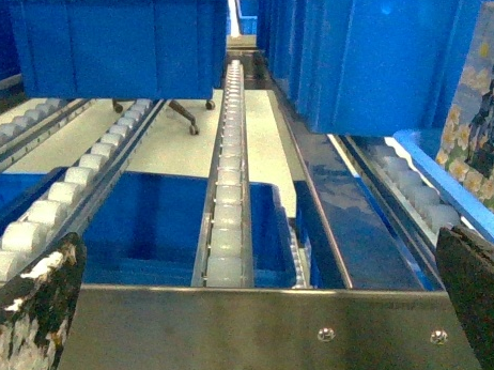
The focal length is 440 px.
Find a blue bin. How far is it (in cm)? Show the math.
Position in the image: (152, 43)
Edge pixels: (17, 43), (224, 45)
Size in pixels = √((224 - 17)² + (45 - 43)²) = 207 px
True size ≈ 31.9 cm
Distance = focal length · true size / size in pixels = 440 · 31.9 / 207 = 67.8 cm
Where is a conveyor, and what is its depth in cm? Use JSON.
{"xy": [364, 321], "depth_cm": 21.5}
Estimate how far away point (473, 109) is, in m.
0.33
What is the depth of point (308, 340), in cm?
21.6
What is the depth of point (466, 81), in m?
0.34
